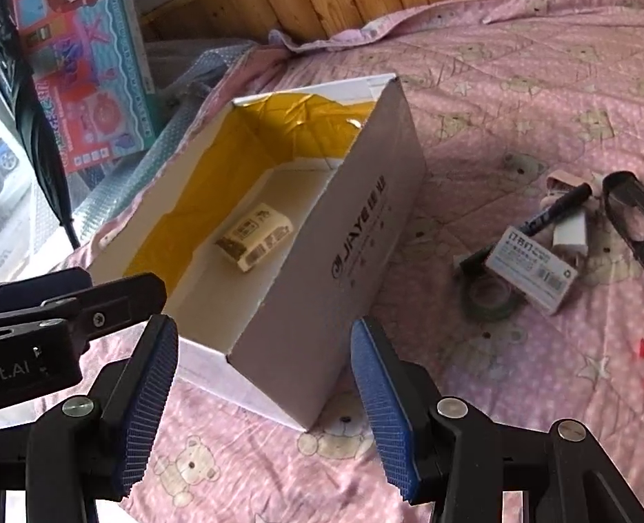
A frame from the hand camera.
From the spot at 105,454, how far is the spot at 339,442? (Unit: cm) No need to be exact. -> around 26 cm
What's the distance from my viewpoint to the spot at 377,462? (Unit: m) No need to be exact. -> around 0.27 m
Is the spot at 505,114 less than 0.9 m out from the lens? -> yep
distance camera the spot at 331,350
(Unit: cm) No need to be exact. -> around 32 cm
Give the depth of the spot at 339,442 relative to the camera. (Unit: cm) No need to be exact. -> around 30 cm
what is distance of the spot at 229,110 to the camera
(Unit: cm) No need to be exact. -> around 49 cm
